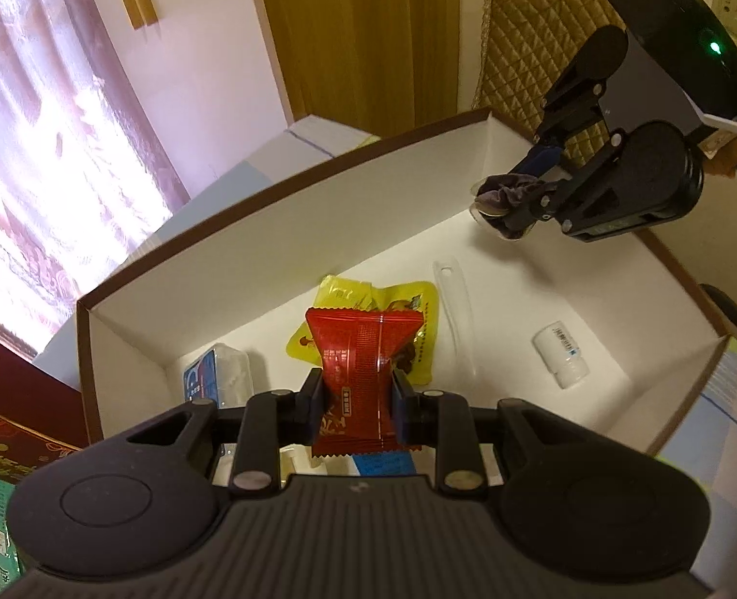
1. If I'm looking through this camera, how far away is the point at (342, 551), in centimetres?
4.3 cm
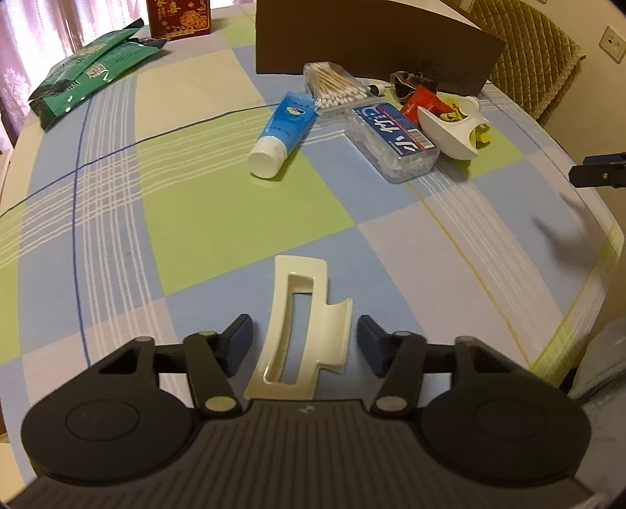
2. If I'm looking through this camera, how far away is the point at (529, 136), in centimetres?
33.4 cm
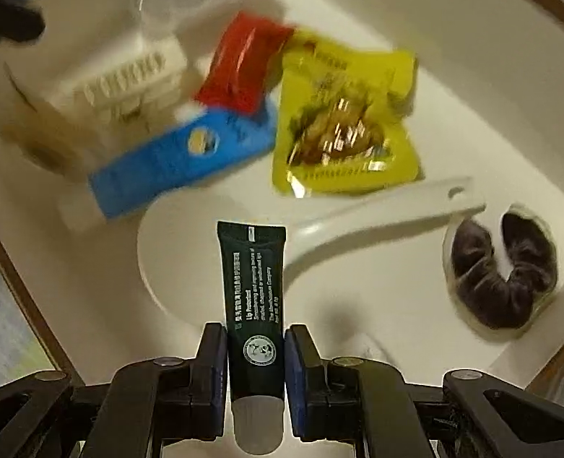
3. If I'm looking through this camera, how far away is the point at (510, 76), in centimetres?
25.5 cm
